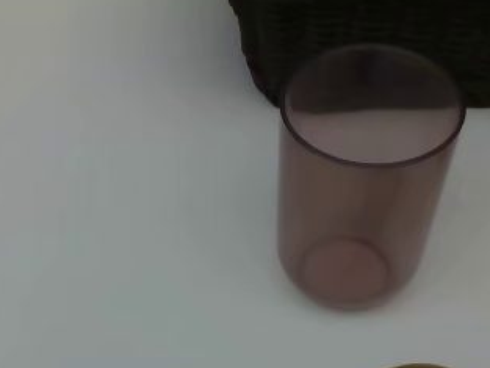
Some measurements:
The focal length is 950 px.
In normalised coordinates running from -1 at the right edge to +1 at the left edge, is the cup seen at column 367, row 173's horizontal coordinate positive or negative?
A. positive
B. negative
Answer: B
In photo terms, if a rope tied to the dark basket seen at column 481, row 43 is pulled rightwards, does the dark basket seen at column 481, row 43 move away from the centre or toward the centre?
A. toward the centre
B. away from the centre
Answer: B
